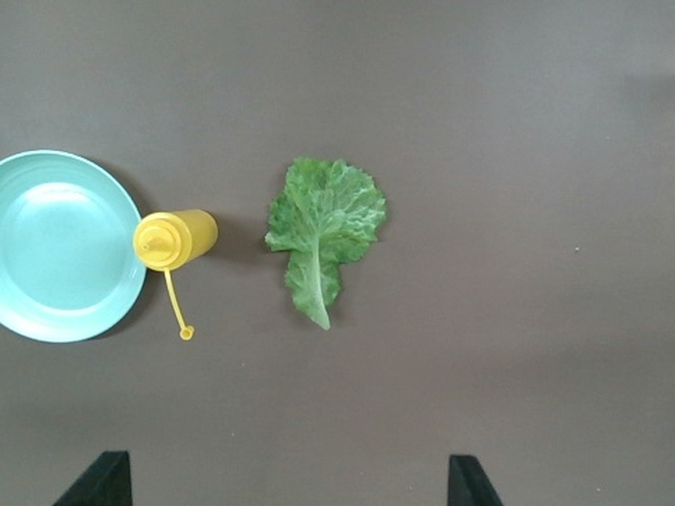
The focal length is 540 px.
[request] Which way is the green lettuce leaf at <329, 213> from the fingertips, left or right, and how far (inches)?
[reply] 0.5 in right
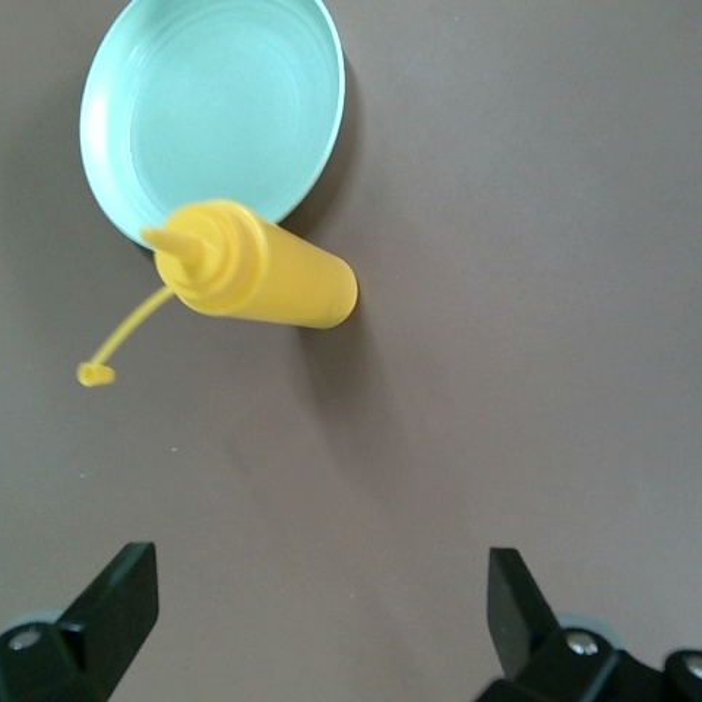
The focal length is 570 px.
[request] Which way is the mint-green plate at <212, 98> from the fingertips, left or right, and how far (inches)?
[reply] 3.6 in left
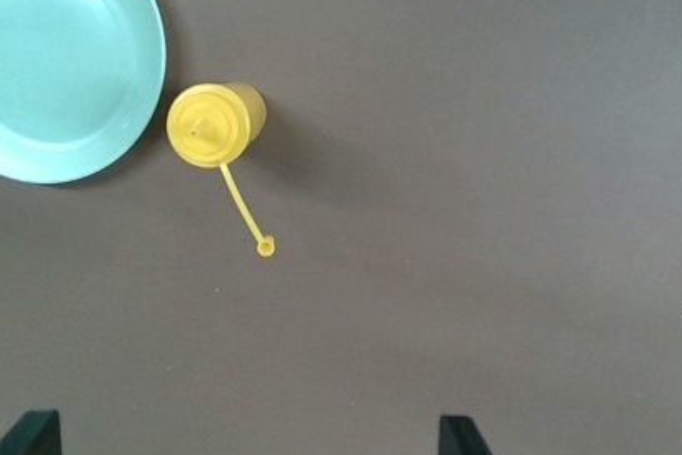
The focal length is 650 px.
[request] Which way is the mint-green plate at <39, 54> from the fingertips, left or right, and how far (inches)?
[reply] 7.3 in left
